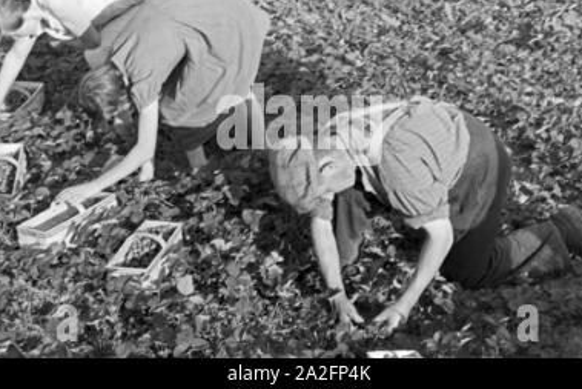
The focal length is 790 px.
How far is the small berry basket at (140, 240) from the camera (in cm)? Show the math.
Edge pixels: (180, 222), (142, 285)
Real span ≈ 33.0 cm
Span in the image = sqrt((180 - 142)^2 + (285 - 222)^2) = 74 px
Distance from the camera = focal length * real span / span in the image = 790 * 33.0 / 74 = 352.3 cm
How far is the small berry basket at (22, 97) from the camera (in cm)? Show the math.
Edge pixels: (5, 101), (44, 100)
Real span ≈ 23.2 cm
Span in the image = sqrt((44 - 5)^2 + (101 - 100)^2) = 39 px
Distance from the camera = focal length * real span / span in the image = 790 * 23.2 / 39 = 469.9 cm
